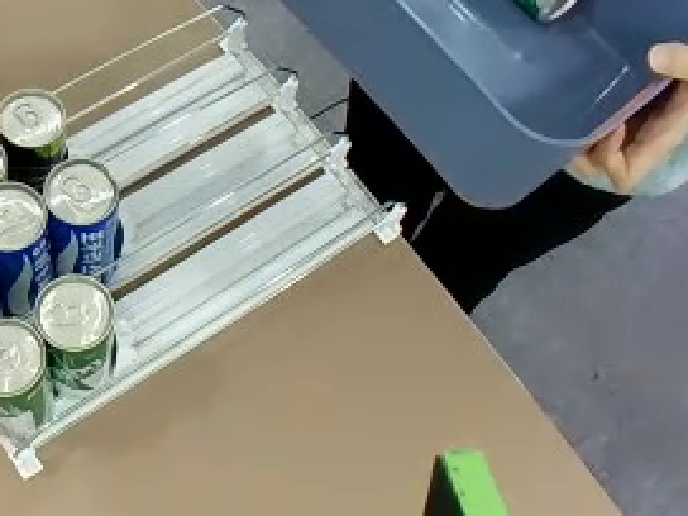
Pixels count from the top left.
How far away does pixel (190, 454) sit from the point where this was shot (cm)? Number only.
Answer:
68.3
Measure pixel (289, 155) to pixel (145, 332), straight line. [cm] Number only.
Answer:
20.8
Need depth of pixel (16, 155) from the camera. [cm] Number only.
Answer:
63.1
